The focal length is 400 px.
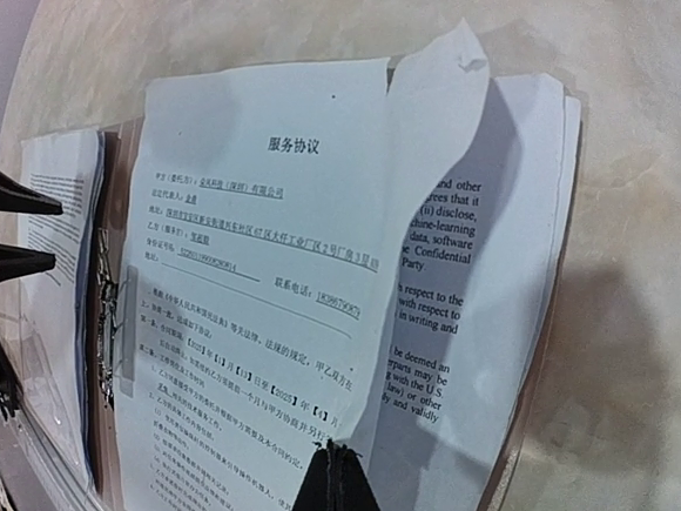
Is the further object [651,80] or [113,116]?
[113,116]

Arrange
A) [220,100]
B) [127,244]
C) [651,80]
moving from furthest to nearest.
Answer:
[127,244]
[220,100]
[651,80]

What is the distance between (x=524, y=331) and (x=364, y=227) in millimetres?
66

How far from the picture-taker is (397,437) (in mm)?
131

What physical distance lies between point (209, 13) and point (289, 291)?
166 mm

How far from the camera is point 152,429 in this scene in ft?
0.688

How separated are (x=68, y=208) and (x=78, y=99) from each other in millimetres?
105

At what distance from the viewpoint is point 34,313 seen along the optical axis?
31.8 centimetres

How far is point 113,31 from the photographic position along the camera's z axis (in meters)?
0.254

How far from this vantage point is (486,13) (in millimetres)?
120

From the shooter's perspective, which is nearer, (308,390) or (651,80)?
(651,80)

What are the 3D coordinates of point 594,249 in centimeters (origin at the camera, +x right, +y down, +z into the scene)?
(7.7, -0.2, 10.5)

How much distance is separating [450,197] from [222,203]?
0.340ft

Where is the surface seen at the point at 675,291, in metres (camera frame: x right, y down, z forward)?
(0.101, 0.011, 0.091)

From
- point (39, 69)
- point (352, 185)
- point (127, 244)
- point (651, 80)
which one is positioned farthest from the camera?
point (39, 69)

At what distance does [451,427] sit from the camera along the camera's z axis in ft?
0.402

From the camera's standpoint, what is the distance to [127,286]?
219mm

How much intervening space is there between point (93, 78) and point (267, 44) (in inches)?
7.86

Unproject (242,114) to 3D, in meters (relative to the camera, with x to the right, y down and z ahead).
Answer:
(-0.045, -0.066, 0.175)

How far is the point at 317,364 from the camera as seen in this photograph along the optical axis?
0.495 ft

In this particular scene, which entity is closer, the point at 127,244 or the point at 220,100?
the point at 220,100

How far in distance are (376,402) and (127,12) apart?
32.3cm

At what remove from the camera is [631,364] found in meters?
0.097
